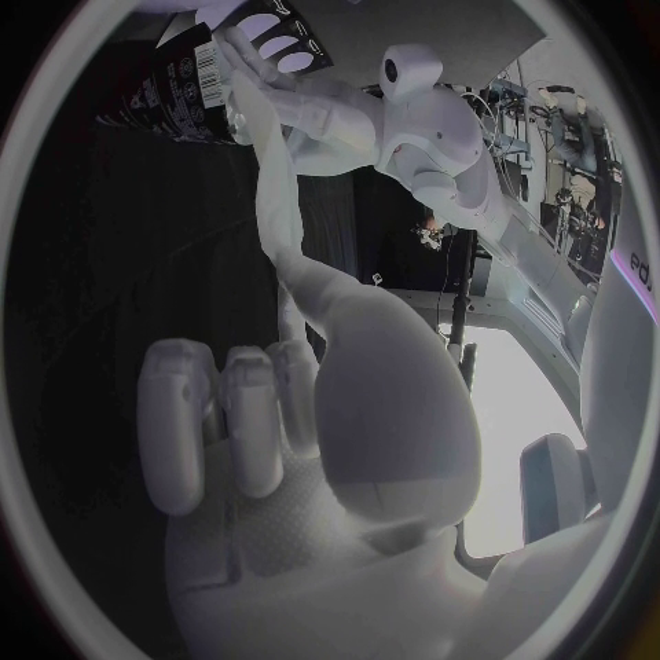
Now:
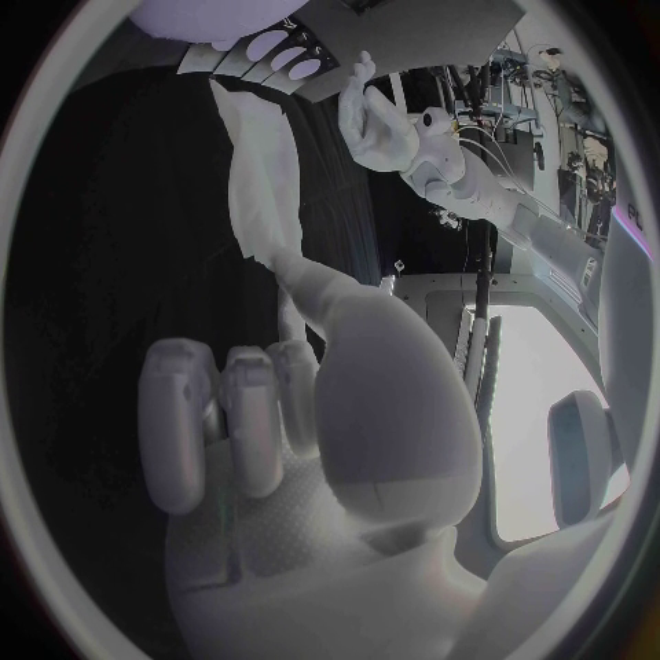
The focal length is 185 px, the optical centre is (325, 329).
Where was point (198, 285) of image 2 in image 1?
[163, 279]
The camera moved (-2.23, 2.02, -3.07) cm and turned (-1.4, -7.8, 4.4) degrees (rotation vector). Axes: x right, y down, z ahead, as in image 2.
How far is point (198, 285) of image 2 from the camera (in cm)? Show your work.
In image 1: (163, 279)
Lens distortion: too large to triangulate
Depth ≈ 50.1 cm
